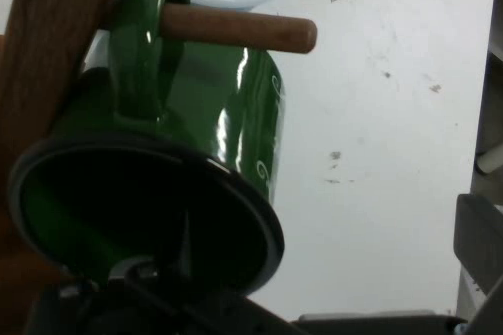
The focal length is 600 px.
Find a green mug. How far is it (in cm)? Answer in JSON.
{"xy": [194, 112], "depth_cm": 17.8}
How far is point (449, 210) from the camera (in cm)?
40.9
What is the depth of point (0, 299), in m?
0.247
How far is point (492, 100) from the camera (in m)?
1.422
